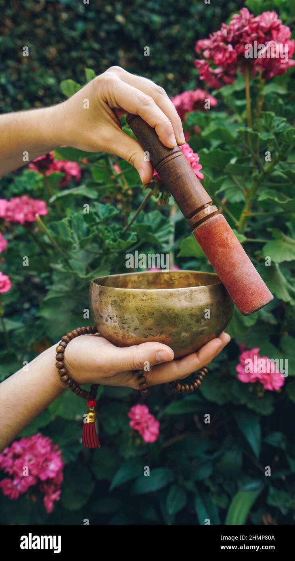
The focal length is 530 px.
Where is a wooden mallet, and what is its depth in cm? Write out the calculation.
Position in the image: (205, 220)
Edges: (129, 114), (259, 308)
Span in the image = sqrt((259 - 129)^2 + (308 - 114)^2) = 234 px
Real span: about 19.8 cm
Depth = focal length * real span / span in the image = 530 * 19.8 / 234 = 44.8 cm
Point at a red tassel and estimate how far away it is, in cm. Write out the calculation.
Position in the image: (90, 427)
Edges: (90, 399), (90, 447)
Span in the image = 447 - 399 = 48 px
Real span: about 4.6 cm
Depth = focal length * real span / span in the image = 530 * 4.6 / 48 = 50.8 cm
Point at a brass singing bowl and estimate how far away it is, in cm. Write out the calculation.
Position in the image: (161, 309)
Edges: (90, 307), (231, 310)
Span in the image = sqrt((231 - 90)^2 + (310 - 307)^2) = 141 px
Real span: about 12.0 cm
Depth = focal length * real span / span in the image = 530 * 12.0 / 141 = 45.1 cm
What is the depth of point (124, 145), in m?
0.481
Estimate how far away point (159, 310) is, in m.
0.437
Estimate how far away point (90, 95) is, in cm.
48.4
